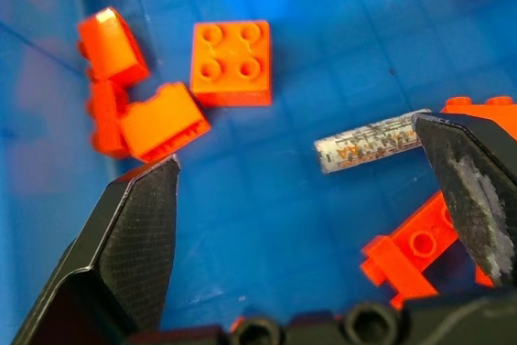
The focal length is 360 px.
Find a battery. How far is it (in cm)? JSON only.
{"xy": [372, 140], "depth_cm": 13.9}
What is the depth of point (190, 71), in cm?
16.6
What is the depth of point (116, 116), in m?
0.15
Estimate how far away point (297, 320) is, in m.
0.06
